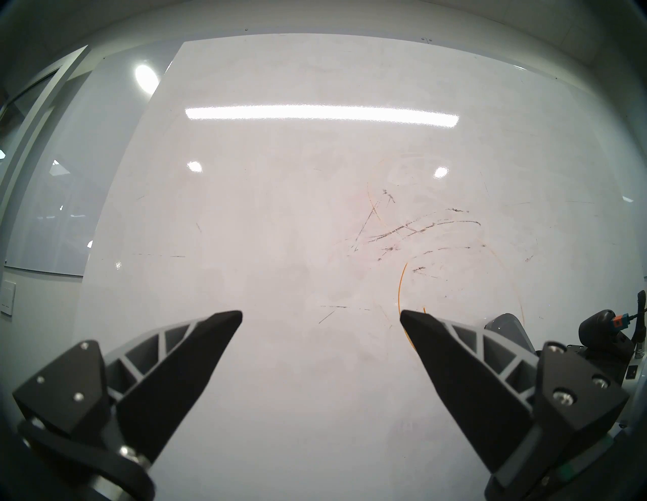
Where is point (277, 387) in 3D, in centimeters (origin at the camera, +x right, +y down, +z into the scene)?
(-5.7, 18.0, 30.4)

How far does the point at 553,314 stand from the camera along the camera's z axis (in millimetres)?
341

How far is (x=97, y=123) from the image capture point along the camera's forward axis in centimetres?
47.4

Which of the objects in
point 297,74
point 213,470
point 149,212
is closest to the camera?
point 213,470

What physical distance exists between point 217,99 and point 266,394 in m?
0.539

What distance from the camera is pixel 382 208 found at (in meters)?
0.396

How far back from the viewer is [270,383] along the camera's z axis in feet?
1.002

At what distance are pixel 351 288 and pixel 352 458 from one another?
22.2 centimetres

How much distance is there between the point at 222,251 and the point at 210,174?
14.5cm

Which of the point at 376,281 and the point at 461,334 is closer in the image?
the point at 461,334

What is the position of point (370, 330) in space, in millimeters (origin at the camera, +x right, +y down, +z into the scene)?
(67, 112, 332)

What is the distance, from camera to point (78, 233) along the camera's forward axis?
38.1cm

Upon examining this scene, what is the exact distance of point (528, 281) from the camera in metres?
0.360

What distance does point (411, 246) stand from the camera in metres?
0.375

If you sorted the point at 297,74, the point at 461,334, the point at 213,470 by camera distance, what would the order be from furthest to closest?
the point at 297,74
the point at 213,470
the point at 461,334

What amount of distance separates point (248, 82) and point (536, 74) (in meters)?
0.837

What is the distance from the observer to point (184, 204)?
0.386m

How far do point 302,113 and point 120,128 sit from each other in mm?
404

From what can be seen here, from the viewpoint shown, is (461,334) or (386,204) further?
(386,204)

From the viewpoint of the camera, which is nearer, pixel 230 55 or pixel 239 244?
pixel 239 244

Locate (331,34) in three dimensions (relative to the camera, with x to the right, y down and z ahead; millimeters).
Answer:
(24, -546, 555)

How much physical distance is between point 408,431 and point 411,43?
2.726 feet

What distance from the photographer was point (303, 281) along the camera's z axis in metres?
0.352
